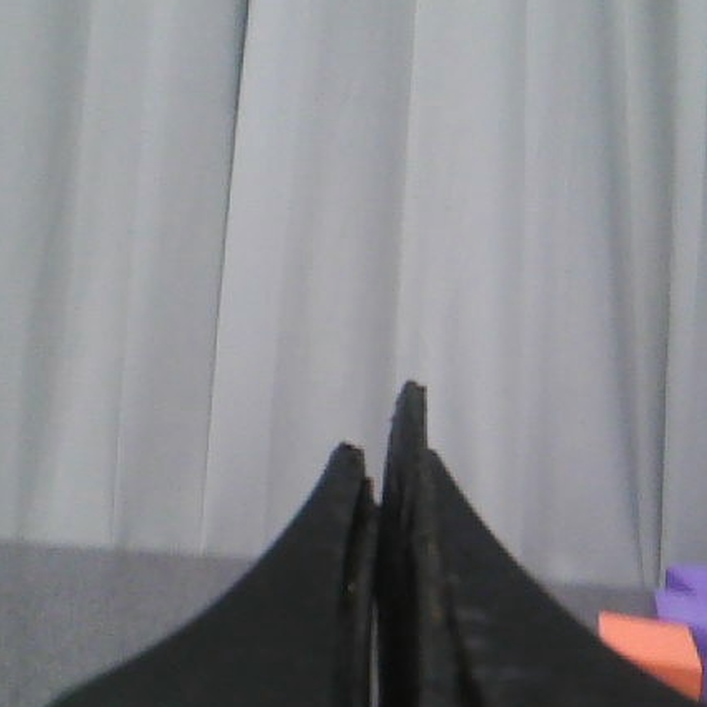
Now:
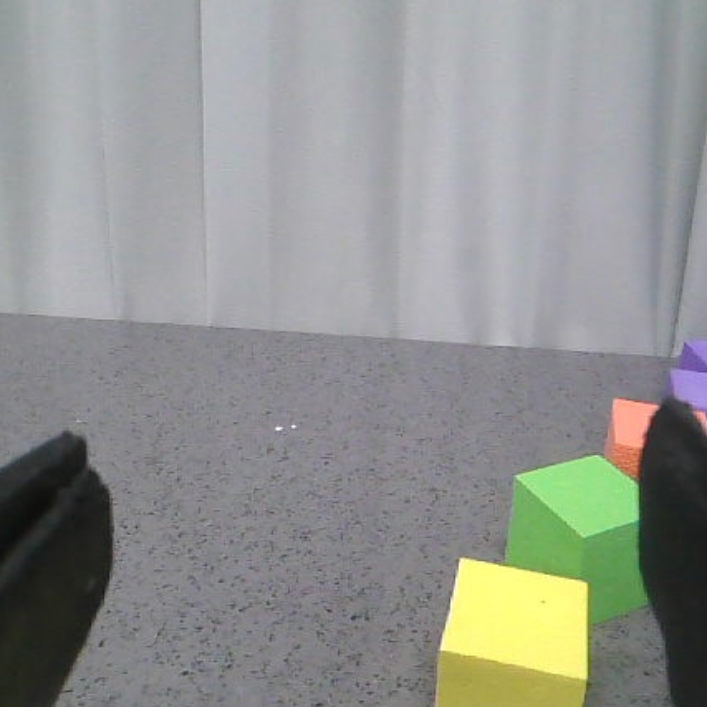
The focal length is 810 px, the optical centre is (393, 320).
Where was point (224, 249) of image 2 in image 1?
[223, 476]
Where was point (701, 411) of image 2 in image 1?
[686, 628]
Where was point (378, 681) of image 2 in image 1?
out of view
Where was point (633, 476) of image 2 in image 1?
hidden
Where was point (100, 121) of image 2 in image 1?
[120, 358]
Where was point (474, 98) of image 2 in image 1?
[458, 340]
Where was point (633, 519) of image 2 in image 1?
out of view
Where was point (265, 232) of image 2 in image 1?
[264, 460]
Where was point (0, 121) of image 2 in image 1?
[29, 357]
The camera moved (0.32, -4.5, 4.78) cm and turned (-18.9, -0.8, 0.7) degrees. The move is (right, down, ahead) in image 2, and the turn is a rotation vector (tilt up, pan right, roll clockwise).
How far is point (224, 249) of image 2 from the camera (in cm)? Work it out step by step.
In image 1: (223, 476)
Lens distortion: small
With the camera's turn undone = (223, 476) rotated by (18.9, 0.8, -0.7) degrees = (237, 208)
Parallax in y = 208 - 249 = -41 px
Pixels from centre = 208 - 320 = -112 px
Depth = (focal length * move down - pixels from centre * move ahead) / parallax = (810 * (-4.5) - (-112) * 4.78) / (-41) = (-3645 - (-535.36)) / (-41) = -3109.64 / (-41) = 75.8 cm
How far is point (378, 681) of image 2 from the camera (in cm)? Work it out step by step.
In image 1: out of view, so can't triangulate
Estimated depth ~ 39.5 cm
